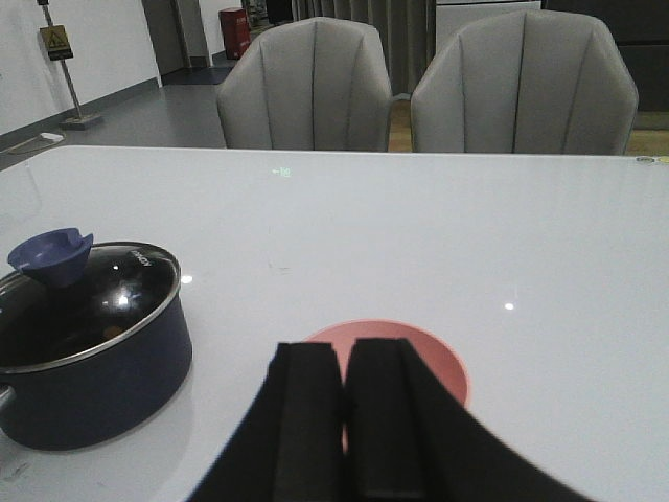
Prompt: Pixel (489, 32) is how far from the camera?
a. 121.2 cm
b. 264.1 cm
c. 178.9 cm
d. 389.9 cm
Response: a

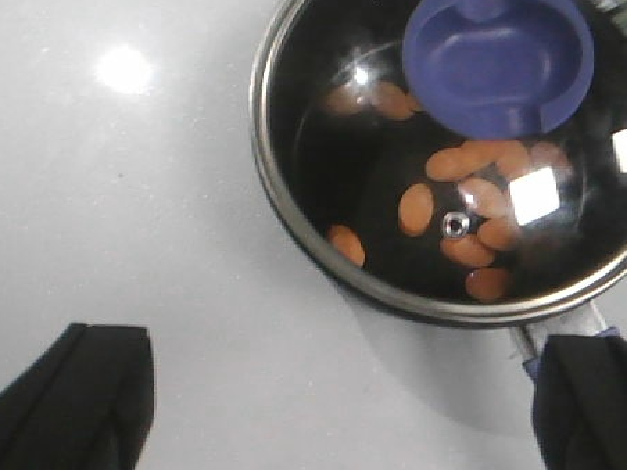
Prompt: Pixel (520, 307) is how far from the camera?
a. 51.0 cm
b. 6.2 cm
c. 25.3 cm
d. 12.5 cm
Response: c

